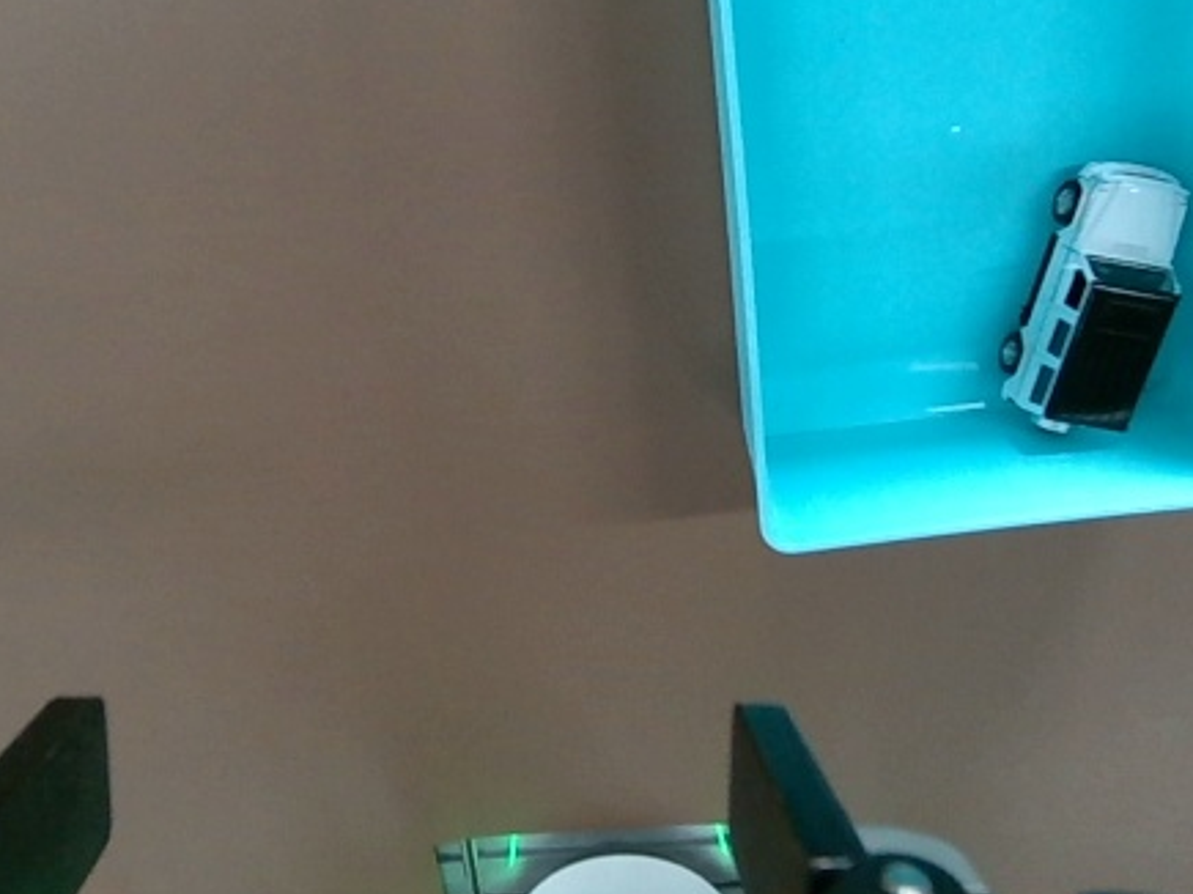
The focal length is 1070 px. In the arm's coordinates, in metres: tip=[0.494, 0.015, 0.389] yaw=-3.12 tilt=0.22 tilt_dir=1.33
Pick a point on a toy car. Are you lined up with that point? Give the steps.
Toy car: pixel (1081, 349)
Where the gripper would land: (513, 213)
Offset right in the image ≈ 0.267 m
Offset up in the image ≈ -0.054 m
Image right, in the arm's axes = (cos(yaw), sin(yaw)) = (cos(-3.12), sin(-3.12)) = (-1.000, -0.022)
Image up, in the arm's axes = (-sin(yaw), cos(yaw)) = (0.022, -1.000)
Move = offset right · image right + offset up · image up = 0.267 · (-1.000, -0.022) + (-0.054) · (0.022, -1.000) = (-0.268, 0.048) m
Goal = tip + move = (0.494, 0.015) + (-0.268, 0.048) = (0.226, 0.063) m
Length of the move = √((-0.268)² + 0.048²) = 0.272 m
Lined up (within 0.02 m)? 0.272 ≥ 0.02, so no
